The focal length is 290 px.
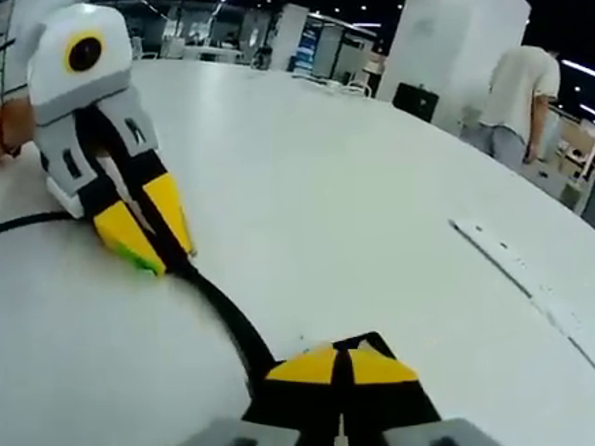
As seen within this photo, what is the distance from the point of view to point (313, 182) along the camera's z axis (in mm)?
284

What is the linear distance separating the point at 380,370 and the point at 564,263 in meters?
0.351

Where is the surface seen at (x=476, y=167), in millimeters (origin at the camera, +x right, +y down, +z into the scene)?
(402, -126, 552)

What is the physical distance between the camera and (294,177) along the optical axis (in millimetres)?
282

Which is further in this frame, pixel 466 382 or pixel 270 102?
pixel 270 102

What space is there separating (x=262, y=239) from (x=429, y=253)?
133 millimetres

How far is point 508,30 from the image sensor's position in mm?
1872

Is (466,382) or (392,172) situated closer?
(466,382)

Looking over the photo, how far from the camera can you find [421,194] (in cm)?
32.2

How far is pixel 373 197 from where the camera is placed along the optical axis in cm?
28.4

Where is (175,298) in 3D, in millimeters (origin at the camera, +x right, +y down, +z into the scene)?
(-63, 38, 135)

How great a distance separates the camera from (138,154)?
0.508 ft

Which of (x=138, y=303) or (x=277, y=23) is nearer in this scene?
(x=138, y=303)

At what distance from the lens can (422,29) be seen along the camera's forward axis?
2.253m

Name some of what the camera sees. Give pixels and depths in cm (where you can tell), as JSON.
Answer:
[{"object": "strip", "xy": [542, 291], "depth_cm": 19.1}, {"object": "person", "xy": [515, 104], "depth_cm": 109.4}, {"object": "cable", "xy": [225, 315]}]

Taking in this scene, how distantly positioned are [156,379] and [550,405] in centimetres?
21.1

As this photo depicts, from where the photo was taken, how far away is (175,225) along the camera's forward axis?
15.0 cm

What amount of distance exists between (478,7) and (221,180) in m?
2.917
